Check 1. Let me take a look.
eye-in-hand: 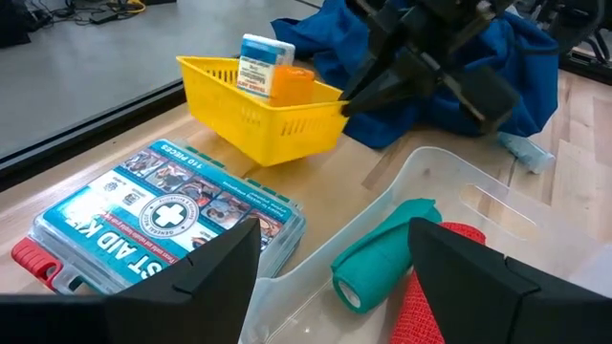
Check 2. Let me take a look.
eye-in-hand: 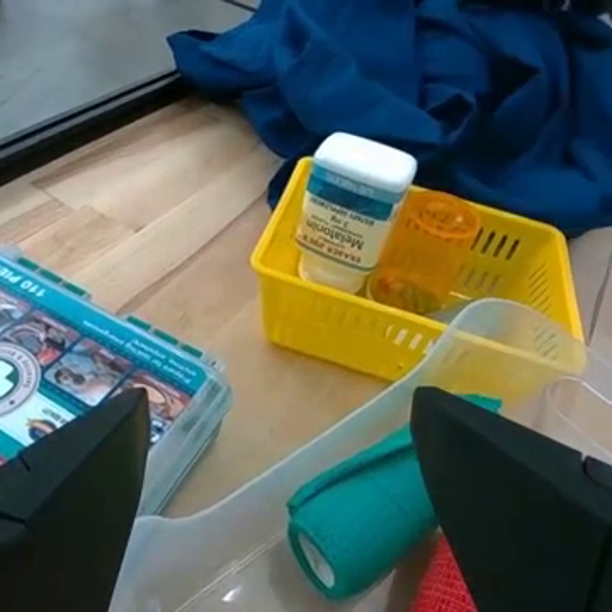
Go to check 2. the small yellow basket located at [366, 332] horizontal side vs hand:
right
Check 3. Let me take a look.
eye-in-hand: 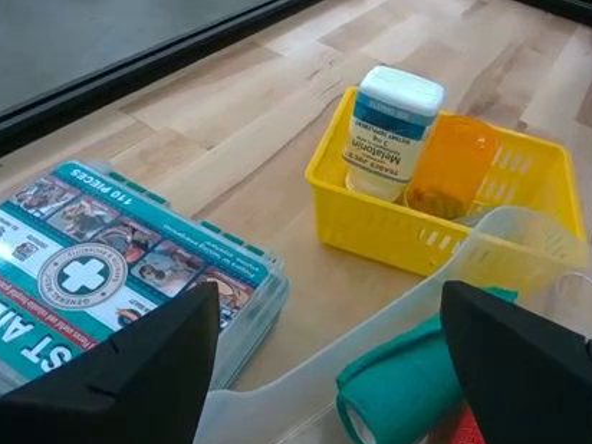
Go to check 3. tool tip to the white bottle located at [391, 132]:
184 mm
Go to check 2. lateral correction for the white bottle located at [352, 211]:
right 48 mm
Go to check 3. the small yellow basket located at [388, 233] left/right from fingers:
right 44 mm
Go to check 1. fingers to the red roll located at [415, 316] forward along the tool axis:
54 mm
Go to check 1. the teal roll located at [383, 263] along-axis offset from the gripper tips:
74 mm
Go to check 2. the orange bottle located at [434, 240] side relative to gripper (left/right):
right
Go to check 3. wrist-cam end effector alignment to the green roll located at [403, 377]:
right 38 mm / down 79 mm
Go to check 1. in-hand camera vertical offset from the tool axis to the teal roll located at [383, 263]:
down 68 mm
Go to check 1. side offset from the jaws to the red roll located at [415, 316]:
right 56 mm
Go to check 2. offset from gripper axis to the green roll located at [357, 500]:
right 35 mm / down 79 mm
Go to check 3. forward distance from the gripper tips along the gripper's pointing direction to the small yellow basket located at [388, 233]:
145 mm
